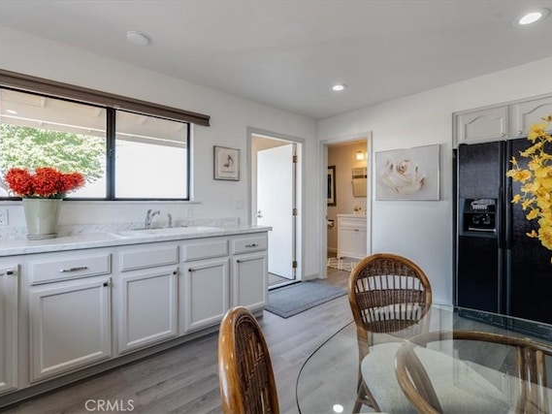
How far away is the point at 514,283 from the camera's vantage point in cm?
233

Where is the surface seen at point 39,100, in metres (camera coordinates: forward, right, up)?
(2.36, -1.87, 0.84)

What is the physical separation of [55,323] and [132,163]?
1.50 m

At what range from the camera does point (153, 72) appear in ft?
9.44

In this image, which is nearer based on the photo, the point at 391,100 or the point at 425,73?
the point at 425,73

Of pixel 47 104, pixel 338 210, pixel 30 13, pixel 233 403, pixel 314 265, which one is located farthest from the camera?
pixel 338 210

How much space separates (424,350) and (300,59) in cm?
243

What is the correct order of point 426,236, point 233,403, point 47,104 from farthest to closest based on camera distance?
1. point 426,236
2. point 47,104
3. point 233,403

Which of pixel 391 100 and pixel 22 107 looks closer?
pixel 22 107

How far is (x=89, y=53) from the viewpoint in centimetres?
252

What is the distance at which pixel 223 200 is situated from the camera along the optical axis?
3.43 m

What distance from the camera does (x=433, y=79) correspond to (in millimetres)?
2936

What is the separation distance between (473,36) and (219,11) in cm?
192

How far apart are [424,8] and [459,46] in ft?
2.28

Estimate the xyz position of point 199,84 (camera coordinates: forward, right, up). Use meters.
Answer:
(3.19, -0.83, 1.34)

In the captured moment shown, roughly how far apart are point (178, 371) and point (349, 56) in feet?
9.49

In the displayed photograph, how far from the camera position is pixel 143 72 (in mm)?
2816

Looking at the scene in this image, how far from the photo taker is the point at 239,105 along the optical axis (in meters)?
3.55

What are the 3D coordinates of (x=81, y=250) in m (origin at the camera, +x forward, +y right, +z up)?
(1.94, -1.27, -0.29)

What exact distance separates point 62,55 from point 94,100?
39 cm

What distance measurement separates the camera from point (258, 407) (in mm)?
740

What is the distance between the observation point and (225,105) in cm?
342

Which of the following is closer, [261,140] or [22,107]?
[22,107]
